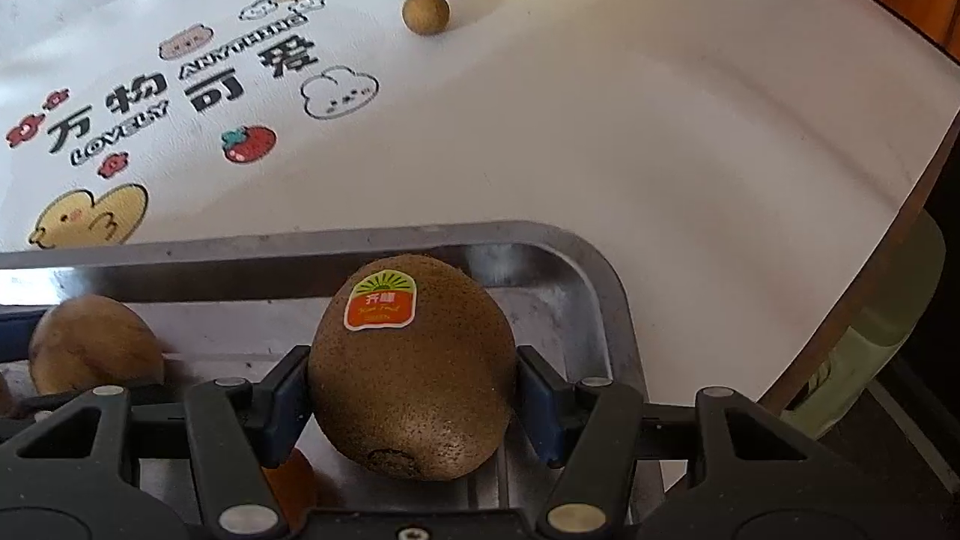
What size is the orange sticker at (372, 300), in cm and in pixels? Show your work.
True size ≈ 1.6 cm
Endpoints: (347, 302), (415, 297)
Apparent size = √((415 - 347)² + (302 - 297)²) = 68 px
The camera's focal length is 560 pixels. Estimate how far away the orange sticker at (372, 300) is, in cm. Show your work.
Depth = focal length × true size / apparent size = 560 × 1.6 / 68 = 13.2 cm
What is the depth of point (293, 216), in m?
0.238
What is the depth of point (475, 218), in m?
0.227
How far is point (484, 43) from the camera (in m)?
0.301
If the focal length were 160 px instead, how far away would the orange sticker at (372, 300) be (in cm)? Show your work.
Depth = focal length × true size / apparent size = 160 × 1.6 / 68 = 3.8 cm
